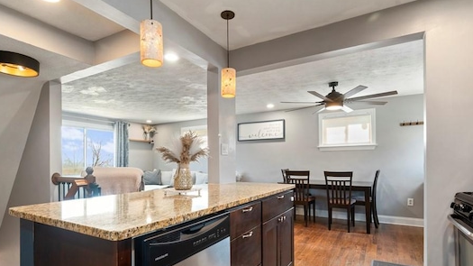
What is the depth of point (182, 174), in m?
1.838
